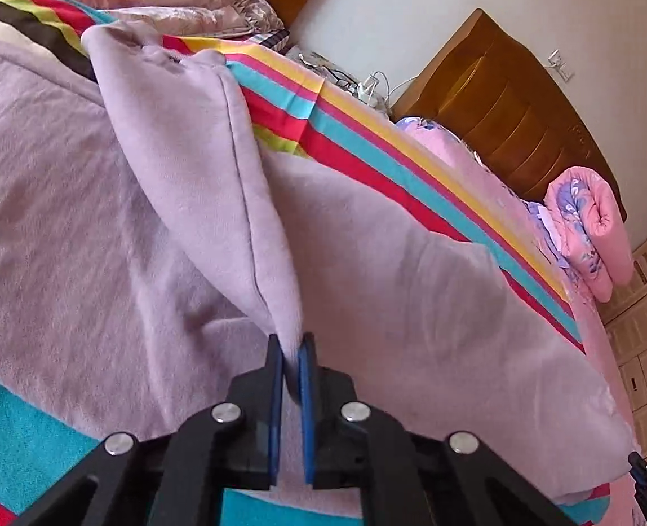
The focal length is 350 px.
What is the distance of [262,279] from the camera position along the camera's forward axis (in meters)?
0.124

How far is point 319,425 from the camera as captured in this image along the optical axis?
7.4 centimetres

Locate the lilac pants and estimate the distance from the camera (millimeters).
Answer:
(12, 204), 111 millimeters

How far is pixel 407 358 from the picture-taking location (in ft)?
0.699

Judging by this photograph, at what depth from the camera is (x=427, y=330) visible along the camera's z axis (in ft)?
0.762

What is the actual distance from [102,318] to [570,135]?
205.9cm

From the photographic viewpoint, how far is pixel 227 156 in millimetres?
162

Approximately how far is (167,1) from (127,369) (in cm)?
100.8

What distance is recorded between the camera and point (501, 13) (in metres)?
1.143

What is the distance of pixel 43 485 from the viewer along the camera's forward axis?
0.249 ft

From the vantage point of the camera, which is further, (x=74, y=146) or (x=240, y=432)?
(x=74, y=146)

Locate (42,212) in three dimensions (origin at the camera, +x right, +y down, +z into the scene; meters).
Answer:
(-0.130, -0.024, 0.122)

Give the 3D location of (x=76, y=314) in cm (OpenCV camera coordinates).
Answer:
(-10.2, 2.2, 11.7)

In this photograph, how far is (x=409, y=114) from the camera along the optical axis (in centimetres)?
142.3

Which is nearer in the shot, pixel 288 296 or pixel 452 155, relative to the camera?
pixel 288 296

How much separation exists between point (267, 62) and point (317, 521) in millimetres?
473

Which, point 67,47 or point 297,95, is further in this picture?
point 297,95

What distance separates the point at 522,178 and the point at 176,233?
6.091ft
